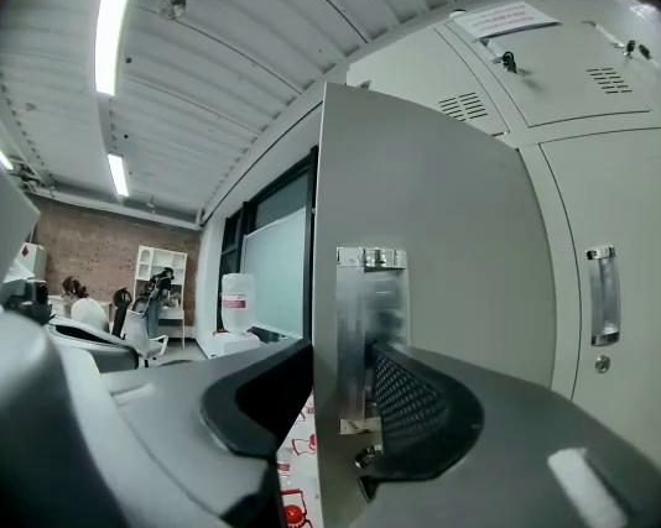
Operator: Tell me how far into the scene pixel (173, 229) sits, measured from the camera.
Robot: 338 cm
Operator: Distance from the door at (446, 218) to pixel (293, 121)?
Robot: 190 cm
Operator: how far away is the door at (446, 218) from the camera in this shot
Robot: 11 cm
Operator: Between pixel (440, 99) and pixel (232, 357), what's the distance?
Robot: 42 cm
